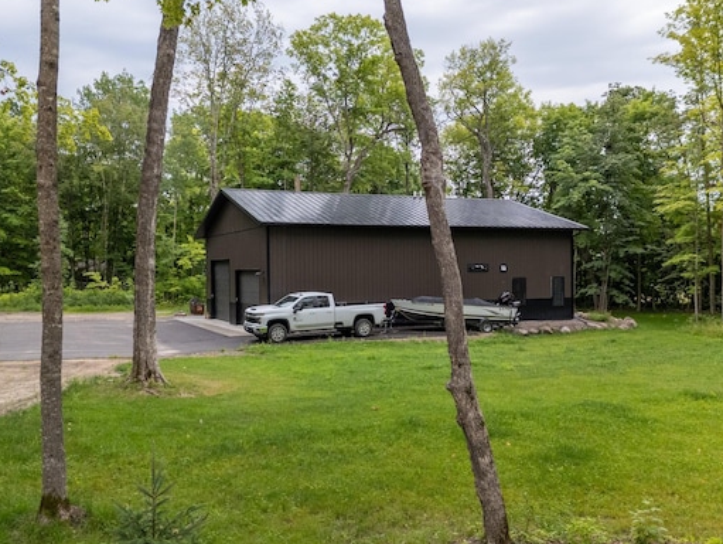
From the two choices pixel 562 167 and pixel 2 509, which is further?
pixel 562 167

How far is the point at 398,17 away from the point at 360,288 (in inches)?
640

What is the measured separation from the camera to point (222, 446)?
5.68 meters

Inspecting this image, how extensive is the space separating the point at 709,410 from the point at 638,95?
29619 millimetres

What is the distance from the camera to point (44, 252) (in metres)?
3.87

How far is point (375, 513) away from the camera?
4200mm

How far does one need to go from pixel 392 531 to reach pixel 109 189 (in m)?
34.4

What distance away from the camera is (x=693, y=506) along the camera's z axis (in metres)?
4.48

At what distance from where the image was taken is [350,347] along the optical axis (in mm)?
14732

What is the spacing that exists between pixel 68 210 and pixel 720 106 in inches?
1282

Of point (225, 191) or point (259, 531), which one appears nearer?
point (259, 531)

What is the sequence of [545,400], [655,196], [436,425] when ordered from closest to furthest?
[436,425], [545,400], [655,196]

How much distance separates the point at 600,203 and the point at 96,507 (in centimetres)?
2739

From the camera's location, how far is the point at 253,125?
35329mm

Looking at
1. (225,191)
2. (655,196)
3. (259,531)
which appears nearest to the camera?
(259,531)

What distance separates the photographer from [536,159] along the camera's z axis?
37.5 metres

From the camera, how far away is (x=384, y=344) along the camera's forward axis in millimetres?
15388

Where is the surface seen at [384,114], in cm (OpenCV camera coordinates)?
(128, -911, 3436)

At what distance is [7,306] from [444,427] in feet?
89.3

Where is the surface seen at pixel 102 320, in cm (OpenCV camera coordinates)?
(-990, 186, 2225)

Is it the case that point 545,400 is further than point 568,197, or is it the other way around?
point 568,197

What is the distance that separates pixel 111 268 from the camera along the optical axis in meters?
36.3

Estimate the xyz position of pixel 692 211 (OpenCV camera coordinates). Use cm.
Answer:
(1303, -237, 2402)
